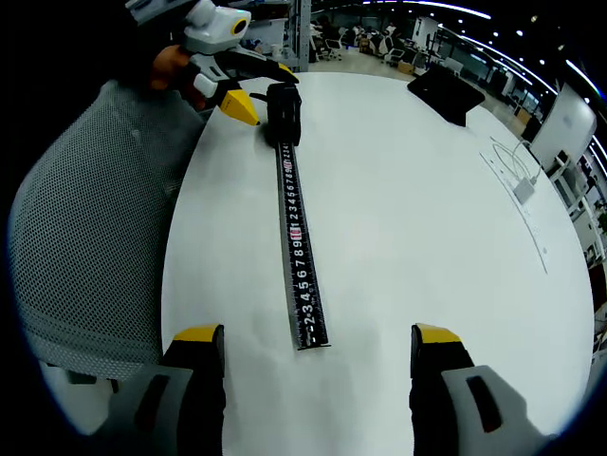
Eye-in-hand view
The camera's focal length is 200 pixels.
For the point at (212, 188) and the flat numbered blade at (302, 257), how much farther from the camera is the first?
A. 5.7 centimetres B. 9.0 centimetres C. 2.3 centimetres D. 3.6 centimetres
A.
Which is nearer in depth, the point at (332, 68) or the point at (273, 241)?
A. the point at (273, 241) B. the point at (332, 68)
A.
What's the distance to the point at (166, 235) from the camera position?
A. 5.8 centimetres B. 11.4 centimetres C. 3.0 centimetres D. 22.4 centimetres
D.
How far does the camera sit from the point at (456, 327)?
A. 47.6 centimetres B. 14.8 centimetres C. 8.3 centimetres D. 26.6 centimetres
B.
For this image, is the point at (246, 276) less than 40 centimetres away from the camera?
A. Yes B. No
A.
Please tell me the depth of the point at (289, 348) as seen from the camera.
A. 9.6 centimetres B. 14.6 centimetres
B.
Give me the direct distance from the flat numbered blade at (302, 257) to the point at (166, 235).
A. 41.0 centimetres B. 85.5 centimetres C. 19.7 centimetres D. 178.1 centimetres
C.
